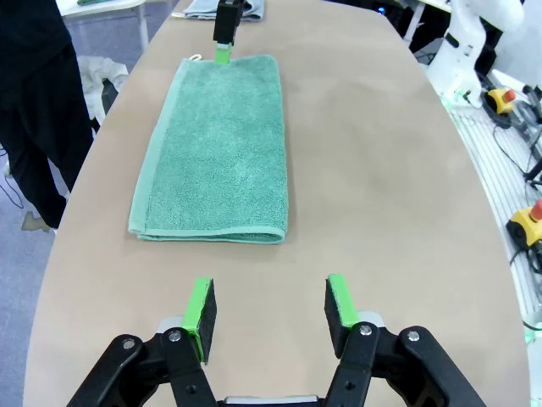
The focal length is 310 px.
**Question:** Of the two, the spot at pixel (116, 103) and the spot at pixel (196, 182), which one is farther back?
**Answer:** The spot at pixel (116, 103).

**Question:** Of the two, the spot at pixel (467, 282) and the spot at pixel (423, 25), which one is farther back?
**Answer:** The spot at pixel (423, 25).

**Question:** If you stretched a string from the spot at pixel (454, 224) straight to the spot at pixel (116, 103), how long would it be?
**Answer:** 53.1 centimeters.

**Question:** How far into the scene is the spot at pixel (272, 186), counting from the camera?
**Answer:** 35.8 centimeters.

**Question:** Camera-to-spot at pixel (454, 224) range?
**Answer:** 36.7 centimeters.

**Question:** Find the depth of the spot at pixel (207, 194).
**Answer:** 34.9 centimeters.

